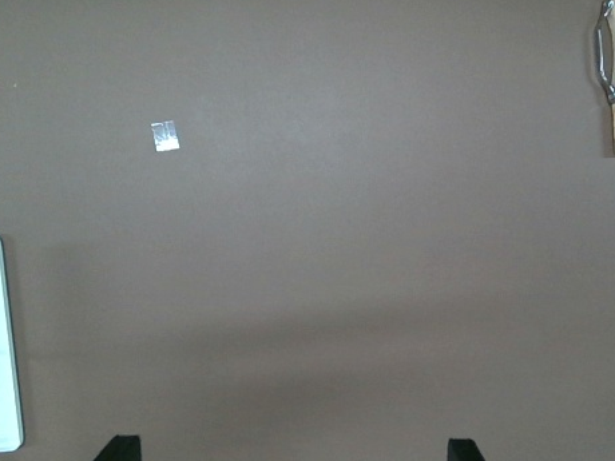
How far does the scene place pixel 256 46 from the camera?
1.861 ft

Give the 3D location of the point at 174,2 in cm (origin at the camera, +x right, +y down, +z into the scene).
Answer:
(-14.0, -24.2, 56.3)

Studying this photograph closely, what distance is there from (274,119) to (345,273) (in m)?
0.186

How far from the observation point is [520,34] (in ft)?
1.894

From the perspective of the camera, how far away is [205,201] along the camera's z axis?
572 millimetres

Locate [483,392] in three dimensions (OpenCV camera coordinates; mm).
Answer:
(206, 190, 591)

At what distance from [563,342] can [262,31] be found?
1.619ft

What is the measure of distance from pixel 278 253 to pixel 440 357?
22.2 cm

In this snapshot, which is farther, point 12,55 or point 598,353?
point 598,353

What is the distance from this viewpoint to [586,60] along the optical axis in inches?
22.88

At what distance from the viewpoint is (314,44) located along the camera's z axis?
1.869ft

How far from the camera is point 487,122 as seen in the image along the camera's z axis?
0.580 metres

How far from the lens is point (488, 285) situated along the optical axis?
0.587 metres

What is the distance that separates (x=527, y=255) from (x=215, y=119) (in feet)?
1.257

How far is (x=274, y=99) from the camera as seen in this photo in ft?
1.871

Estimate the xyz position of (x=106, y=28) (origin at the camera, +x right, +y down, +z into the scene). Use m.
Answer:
(-0.212, -0.212, 0.561)

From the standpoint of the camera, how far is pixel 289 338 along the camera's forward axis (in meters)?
0.581

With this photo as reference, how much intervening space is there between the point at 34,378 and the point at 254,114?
37.8 cm

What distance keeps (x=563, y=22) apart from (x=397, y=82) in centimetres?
20.2
